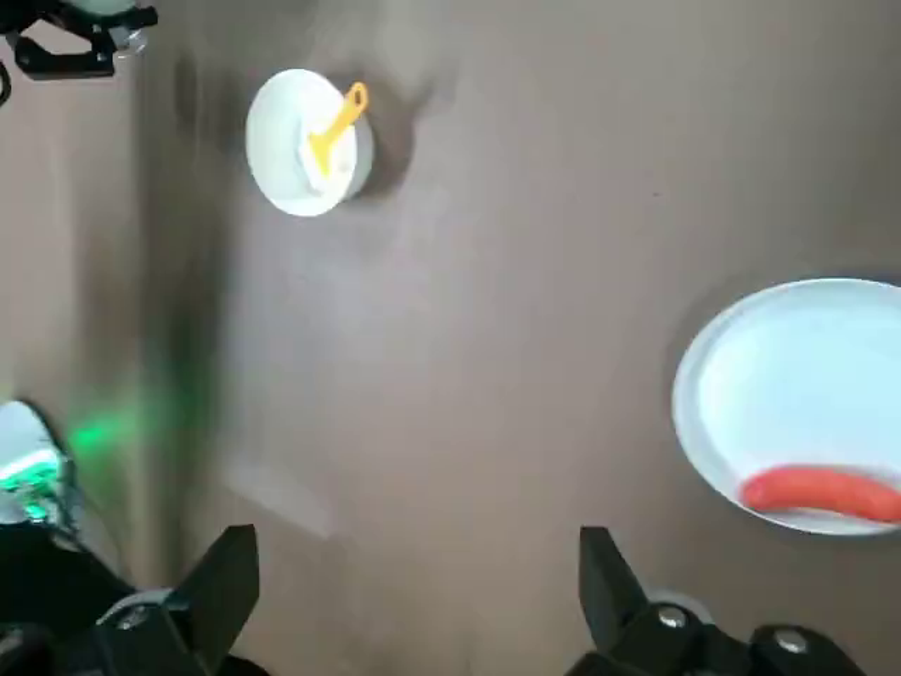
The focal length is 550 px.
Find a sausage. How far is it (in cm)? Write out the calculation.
Pixel: (793, 486)
Opposite edges: (820, 509), (824, 468)
Apparent span = √((824 − 820)² + (509 − 468)²) = 41 px
Actual span ≈ 2.8 cm
Distance = focal length × actual span ÷ apparent span = 550 × 2.8 ÷ 41 = 37.6 cm
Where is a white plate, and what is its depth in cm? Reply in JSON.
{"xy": [790, 380], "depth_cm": 38.1}
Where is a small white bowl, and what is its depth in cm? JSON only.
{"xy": [299, 102], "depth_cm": 47.5}
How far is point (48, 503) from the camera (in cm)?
86.4
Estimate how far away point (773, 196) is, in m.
0.359
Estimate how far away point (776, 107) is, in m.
0.346
